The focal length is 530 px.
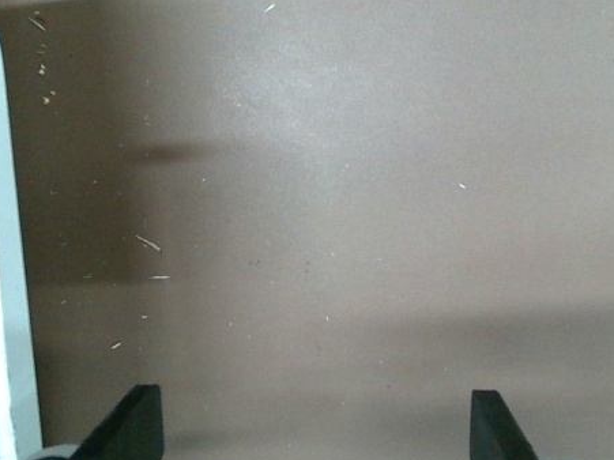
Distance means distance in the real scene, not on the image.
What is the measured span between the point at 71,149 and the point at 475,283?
0.802 ft

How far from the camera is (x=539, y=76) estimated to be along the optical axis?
270 mm

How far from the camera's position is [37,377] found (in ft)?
1.080

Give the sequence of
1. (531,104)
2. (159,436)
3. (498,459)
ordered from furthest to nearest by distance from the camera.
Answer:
(531,104), (159,436), (498,459)

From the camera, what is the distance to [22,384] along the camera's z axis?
0.178m

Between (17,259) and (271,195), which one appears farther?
(271,195)

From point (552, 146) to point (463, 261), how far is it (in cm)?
7.7

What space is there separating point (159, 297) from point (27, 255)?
0.087 meters

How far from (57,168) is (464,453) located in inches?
11.29

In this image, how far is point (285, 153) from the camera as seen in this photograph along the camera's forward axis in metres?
0.294

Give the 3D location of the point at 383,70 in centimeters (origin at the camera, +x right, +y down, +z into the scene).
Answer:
(4.1, -8.6, 28.2)

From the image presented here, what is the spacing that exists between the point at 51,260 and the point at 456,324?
0.241m

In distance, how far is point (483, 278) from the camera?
0.283m

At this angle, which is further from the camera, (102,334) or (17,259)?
(102,334)

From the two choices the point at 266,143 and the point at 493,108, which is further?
the point at 266,143

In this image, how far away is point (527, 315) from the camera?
0.922 feet

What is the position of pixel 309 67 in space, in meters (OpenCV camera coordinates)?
(0.002, -0.089, 0.288)

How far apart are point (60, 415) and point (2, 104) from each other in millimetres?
215

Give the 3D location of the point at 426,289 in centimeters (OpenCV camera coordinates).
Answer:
(6.6, 3.2, 28.8)

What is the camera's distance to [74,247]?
0.319m

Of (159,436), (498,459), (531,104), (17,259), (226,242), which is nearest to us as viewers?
(498,459)

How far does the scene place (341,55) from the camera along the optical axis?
28.5 centimetres

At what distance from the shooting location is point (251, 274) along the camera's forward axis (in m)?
0.303
